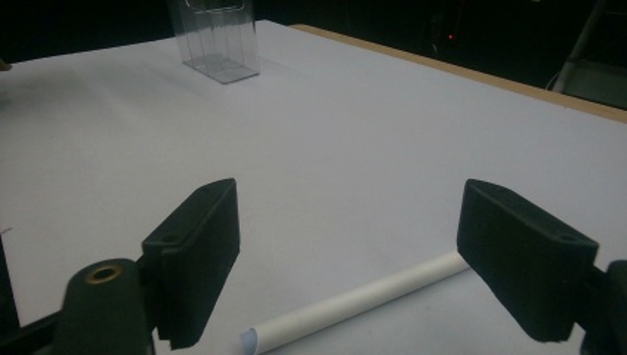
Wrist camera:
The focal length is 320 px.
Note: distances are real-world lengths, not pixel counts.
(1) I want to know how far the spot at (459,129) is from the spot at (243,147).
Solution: 219 millimeters
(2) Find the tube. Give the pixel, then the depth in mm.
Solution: (355,305), 164 millimeters
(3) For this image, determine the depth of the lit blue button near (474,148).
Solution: This photo doesn't show any lit blue button.
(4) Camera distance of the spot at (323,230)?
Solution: 217 millimeters
